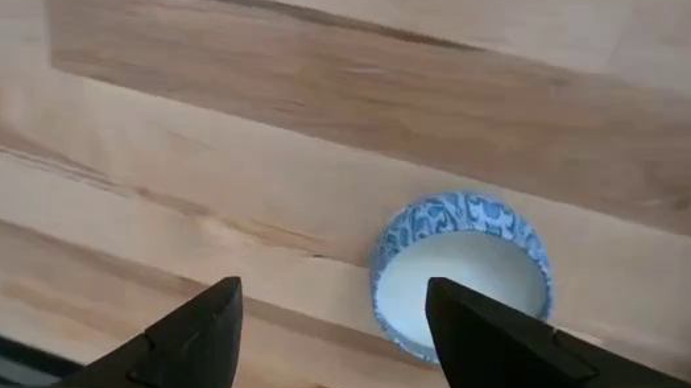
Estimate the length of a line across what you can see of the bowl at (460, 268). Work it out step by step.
Physical size ≈ 5.8 cm
Edge pixels: (372, 302), (538, 238)
Size in pixels = √((538 − 372)² + (302 − 238)²) = 178 px
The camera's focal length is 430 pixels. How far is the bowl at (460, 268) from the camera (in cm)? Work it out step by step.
Distance = focal length × physical size ÷ size in pixels = 430 × 5.8 ÷ 178 = 14.0 cm
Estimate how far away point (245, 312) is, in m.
0.218
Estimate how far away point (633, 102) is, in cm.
13.6
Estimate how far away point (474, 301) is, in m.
0.089
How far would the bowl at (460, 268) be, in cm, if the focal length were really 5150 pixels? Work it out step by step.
Distance = focal length × physical size ÷ size in pixels = 5150 × 5.8 ÷ 178 = 167.8 cm
